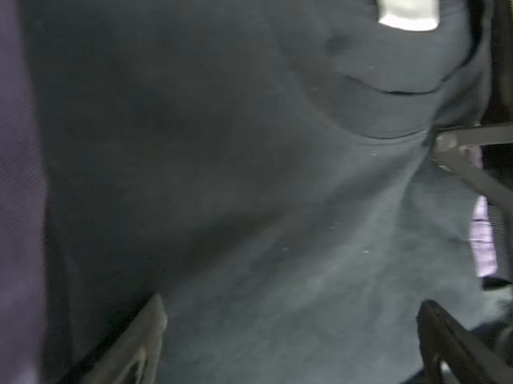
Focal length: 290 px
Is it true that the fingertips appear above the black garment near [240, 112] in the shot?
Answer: Nope.
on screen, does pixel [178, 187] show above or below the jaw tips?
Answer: Pixel [178, 187] appears above the jaw tips in the photo.
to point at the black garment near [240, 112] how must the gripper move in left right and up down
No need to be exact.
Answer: For a straight-on approach to the black garment near [240, 112], shift the end effector 2cm left and 5cm up.
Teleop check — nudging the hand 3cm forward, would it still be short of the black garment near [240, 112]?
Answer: Yep.
